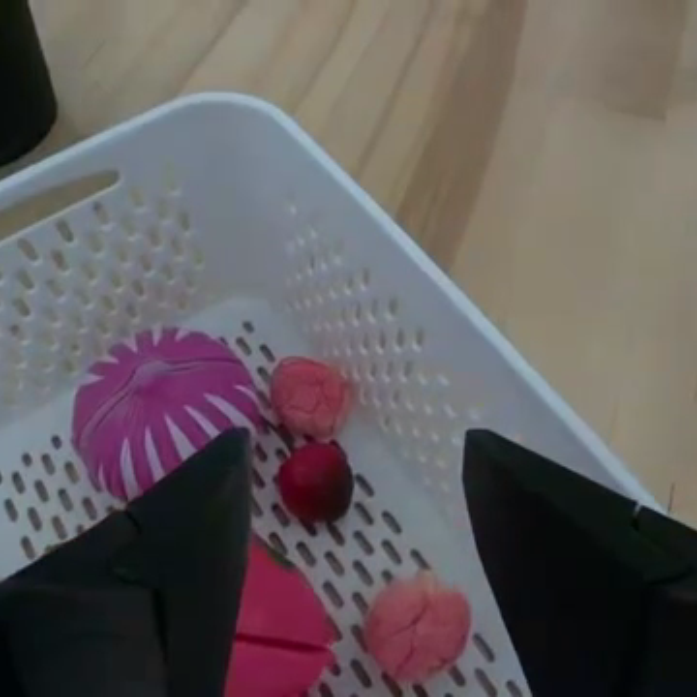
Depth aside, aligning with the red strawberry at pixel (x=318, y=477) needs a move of 0.2 in left and 1.6 in down.
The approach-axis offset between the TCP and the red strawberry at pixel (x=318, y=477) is 2.5 in.
